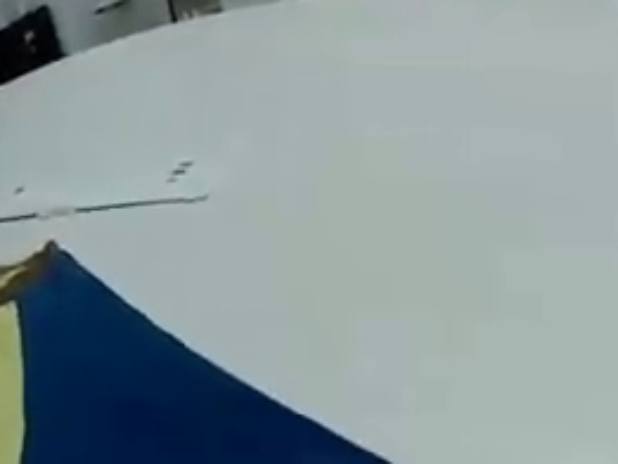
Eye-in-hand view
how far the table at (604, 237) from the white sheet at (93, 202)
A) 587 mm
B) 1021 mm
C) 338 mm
C) 338 mm
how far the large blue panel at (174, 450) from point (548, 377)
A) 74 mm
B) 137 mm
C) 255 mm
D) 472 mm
B) 137 mm
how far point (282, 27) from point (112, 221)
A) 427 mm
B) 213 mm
A) 427 mm
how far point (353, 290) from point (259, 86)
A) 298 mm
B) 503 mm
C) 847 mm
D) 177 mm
A) 298 mm
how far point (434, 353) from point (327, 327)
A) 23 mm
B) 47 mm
B) 47 mm
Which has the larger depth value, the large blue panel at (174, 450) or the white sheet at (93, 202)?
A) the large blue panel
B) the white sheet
B) the white sheet
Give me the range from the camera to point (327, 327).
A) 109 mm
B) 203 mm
B) 203 mm
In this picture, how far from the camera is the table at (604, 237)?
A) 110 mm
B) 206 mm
B) 206 mm
